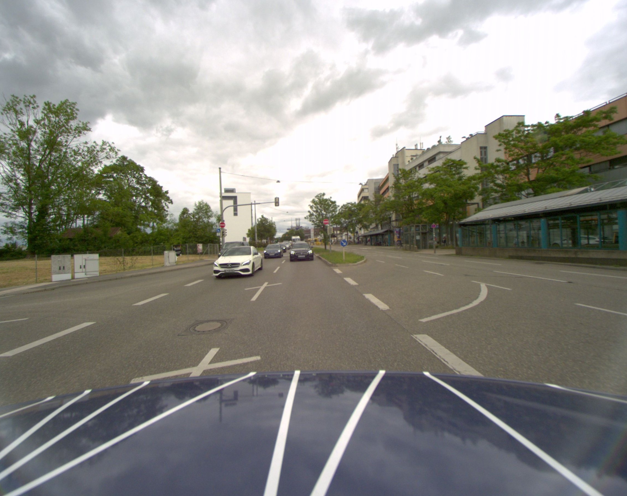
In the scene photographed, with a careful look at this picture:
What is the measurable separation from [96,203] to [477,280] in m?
33.9

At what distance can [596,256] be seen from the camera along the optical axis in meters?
14.4

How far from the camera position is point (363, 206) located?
67.3 meters

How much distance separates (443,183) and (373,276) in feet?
109

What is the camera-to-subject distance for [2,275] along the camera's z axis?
14.5 meters

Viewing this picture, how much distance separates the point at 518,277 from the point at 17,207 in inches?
1503

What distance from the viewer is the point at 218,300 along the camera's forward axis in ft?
23.7

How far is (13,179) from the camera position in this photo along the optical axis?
22.6 m

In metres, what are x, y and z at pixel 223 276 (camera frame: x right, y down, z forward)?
(-3.98, 1.23, 10.77)

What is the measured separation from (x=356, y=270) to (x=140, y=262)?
19907 mm

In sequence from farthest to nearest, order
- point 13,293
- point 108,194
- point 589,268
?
1. point 108,194
2. point 589,268
3. point 13,293

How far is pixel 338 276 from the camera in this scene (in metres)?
10.0

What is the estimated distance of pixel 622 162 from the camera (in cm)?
2827

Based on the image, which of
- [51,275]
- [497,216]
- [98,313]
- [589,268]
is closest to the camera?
[98,313]

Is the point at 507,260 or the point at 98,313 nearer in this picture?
the point at 98,313

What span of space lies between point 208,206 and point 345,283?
2907 cm

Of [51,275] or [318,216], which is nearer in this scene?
[51,275]

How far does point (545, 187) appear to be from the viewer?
28.0 metres

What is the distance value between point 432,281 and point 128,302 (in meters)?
9.83

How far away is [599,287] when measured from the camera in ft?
25.9

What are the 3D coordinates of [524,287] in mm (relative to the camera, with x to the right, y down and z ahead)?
(6039, 1136, 7641)

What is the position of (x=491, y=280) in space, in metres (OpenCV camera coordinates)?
(5.85, 1.09, 8.73)

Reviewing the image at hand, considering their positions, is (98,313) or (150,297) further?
(150,297)
